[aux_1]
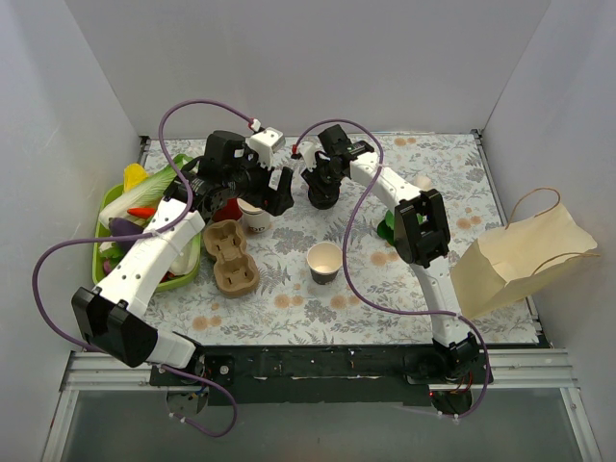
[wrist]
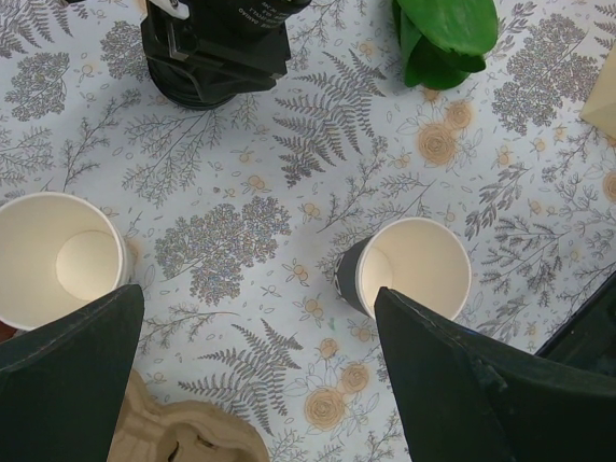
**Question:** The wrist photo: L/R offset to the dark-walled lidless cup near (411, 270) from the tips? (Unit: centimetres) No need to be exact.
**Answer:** right: 13

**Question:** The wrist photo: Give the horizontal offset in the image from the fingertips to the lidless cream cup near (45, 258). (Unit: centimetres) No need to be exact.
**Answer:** left: 17

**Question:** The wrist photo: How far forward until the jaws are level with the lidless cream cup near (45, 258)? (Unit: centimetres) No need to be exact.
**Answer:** 12

